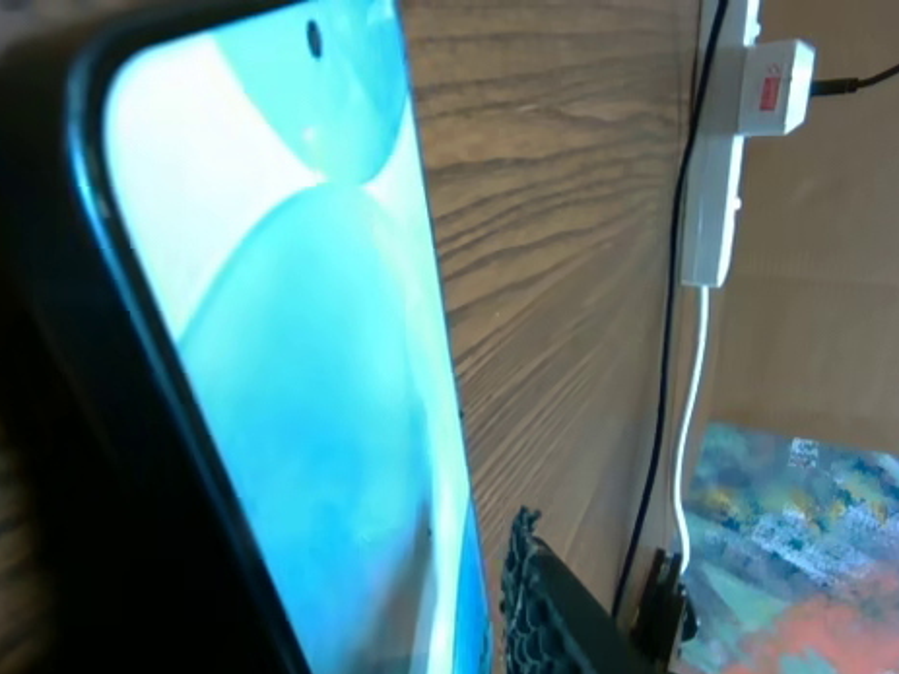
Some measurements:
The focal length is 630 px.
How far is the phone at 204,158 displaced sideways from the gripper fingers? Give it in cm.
Around 1.3 cm to the left.
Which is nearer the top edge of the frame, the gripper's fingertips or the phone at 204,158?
The phone at 204,158 is closer to the top edge than the gripper's fingertips.
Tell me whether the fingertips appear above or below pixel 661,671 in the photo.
The fingertips appear above pixel 661,671 in the photo.
